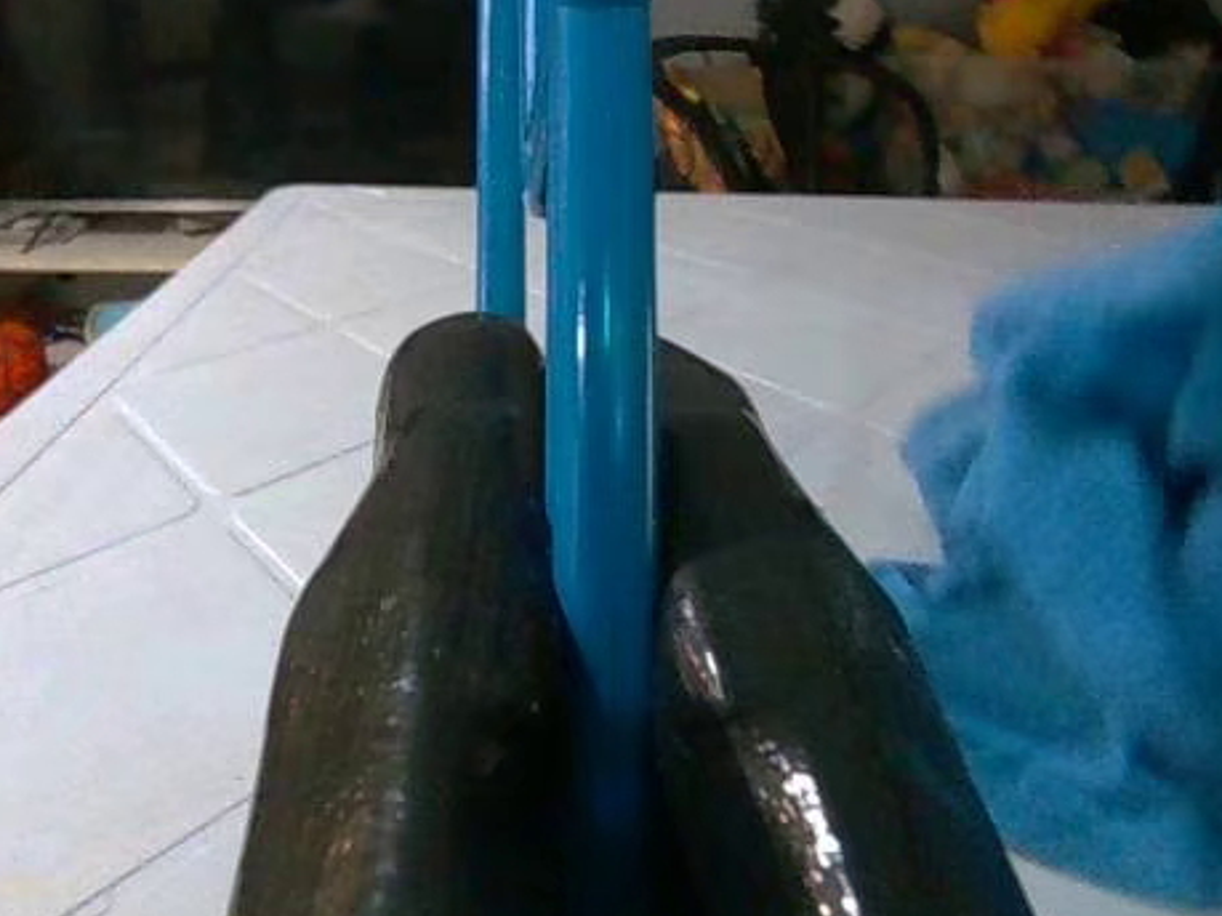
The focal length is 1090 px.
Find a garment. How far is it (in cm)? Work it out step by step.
Pixel: (1124, 616)
Edges: (1106, 259), (1106, 882)
Span in pixels = 882 - 259 = 623 px
Actual span ≈ 13.1 cm
Depth = focal length · actual span / span in pixels = 1090 · 13.1 / 623 = 22.9 cm
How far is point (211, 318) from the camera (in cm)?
52.1
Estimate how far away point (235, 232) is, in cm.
68.1
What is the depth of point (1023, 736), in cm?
22.3
